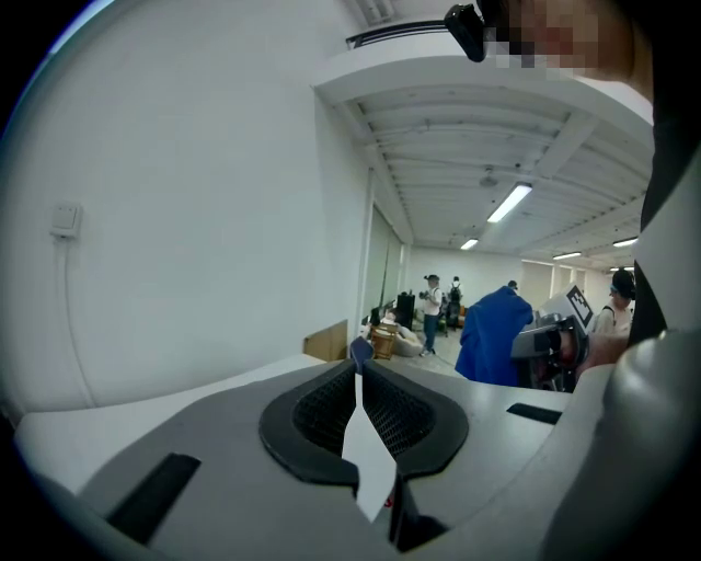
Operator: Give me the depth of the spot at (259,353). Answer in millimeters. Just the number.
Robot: 710
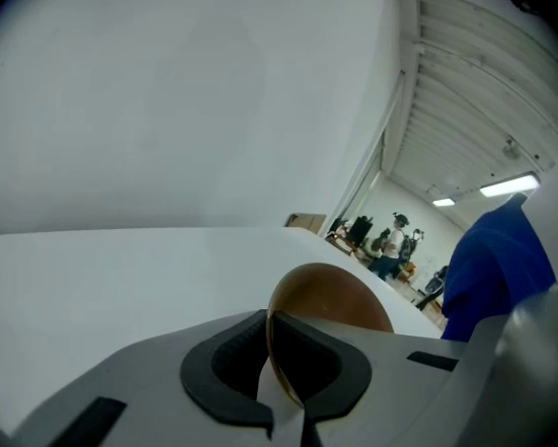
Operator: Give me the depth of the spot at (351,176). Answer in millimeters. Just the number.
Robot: 1311
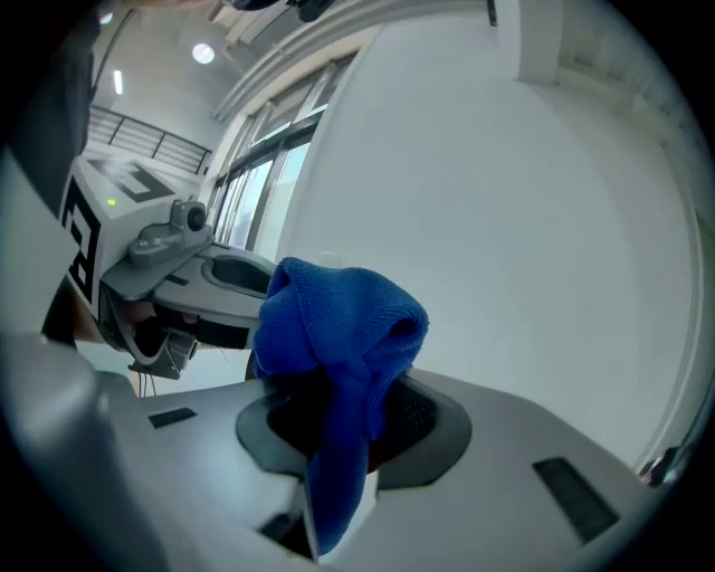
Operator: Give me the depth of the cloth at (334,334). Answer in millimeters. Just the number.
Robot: 72
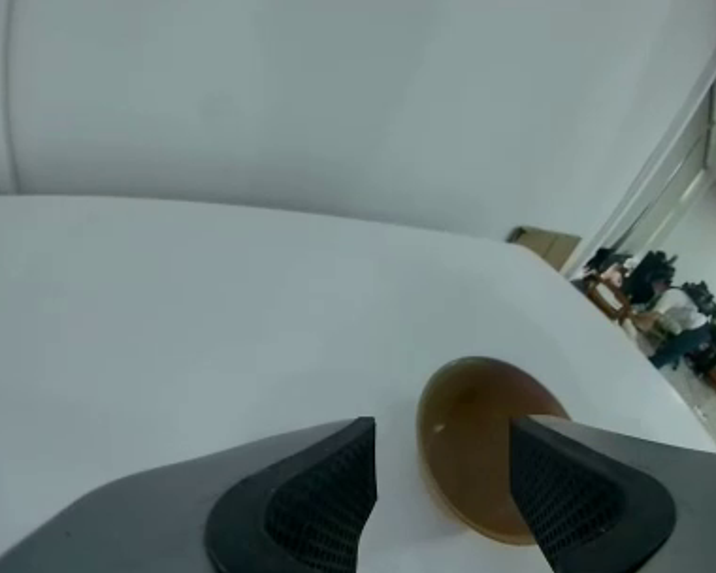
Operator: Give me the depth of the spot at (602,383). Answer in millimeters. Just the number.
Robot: 270
